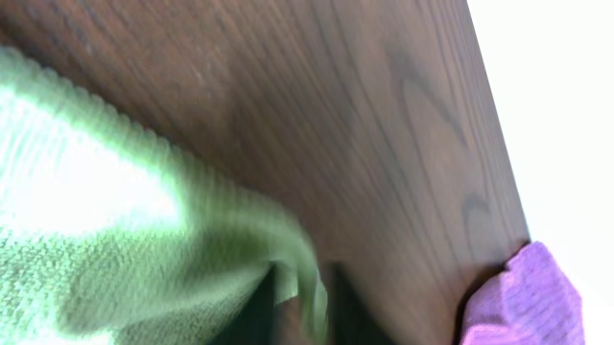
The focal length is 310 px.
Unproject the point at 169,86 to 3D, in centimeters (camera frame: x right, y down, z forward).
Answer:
(-4.5, -2.8, 10.4)

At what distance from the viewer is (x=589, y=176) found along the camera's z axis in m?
0.292

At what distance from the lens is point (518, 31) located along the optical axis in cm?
24.1

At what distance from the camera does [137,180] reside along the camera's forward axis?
98mm

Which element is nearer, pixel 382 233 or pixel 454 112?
pixel 382 233

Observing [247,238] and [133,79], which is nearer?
[133,79]

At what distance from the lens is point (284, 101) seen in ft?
0.437

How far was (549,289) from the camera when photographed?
30.2cm

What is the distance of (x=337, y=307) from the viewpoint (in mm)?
66

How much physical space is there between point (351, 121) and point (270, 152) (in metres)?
0.052

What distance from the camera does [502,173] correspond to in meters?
0.291

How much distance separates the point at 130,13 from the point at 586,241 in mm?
463

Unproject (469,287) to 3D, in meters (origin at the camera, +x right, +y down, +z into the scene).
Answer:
(0.139, 0.098, 0.259)

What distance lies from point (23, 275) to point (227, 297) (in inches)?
2.46

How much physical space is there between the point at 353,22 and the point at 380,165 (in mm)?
77

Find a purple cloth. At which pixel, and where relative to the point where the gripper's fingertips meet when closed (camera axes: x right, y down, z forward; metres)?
(532,297), offset (0.209, 0.081, 0.186)

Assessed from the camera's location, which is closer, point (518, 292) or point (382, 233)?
point (382, 233)

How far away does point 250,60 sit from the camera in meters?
0.122
